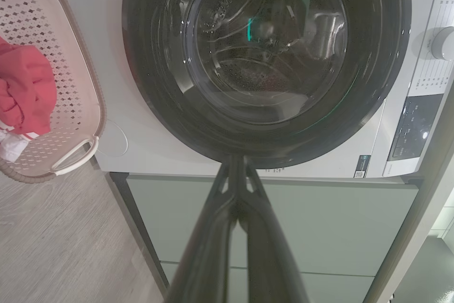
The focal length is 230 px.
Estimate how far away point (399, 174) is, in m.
0.57
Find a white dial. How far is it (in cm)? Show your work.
Pixel: (449, 44)
Edge pixels: (446, 60), (453, 27)
Apparent span = √((453 − 446)² + (60 − 27)²) = 34 px
Actual span ≈ 5.5 cm
Distance from the camera = focal length × actual span / apparent span = 230 × 5.5 / 34 = 37.2 cm
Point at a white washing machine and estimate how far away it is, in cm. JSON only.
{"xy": [369, 143], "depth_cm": 52.3}
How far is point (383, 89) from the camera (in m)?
0.42
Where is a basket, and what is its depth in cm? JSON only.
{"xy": [11, 2], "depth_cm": 37.1}
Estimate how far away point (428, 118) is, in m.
0.49
